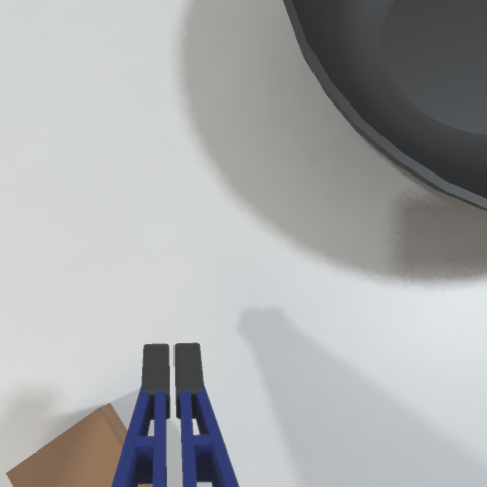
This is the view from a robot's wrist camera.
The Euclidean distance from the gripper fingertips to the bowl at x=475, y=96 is 176 millimeters.
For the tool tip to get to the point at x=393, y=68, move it 95 millimeters right, 46 millimeters up and 125 millimeters forward.
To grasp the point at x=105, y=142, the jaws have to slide left.
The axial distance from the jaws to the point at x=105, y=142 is 107 millimeters.
